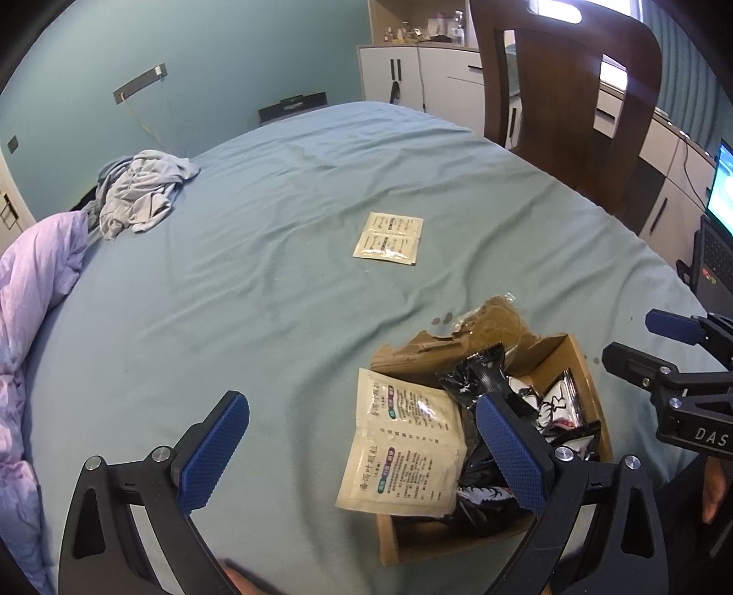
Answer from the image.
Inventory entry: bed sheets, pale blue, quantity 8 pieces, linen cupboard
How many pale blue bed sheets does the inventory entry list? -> The entry lists 8 pieces.
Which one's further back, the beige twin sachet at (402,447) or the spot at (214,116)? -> the spot at (214,116)
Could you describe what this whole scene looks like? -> A bed with a pale blue-green sheet fills most of the view, with an open cardboard box of packets near the front and a beige packet lying further back. Crumpled clothes and a pinkish-purple quilt are on the left, while a dark wooden chair, white cabinets and part of a laptop are on the right. Black gripper jaws with blue pads reach in from the bottom and right edges.
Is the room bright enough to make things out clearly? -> Yes, the room is lit well enough to see things clearly, with bright light coming from the window at the top right.
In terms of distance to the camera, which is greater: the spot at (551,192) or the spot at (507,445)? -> the spot at (551,192)
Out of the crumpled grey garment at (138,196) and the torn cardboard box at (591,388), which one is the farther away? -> the crumpled grey garment
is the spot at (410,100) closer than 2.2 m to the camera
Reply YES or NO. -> YES
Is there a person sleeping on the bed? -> No, nobody is sleeping on the bed.
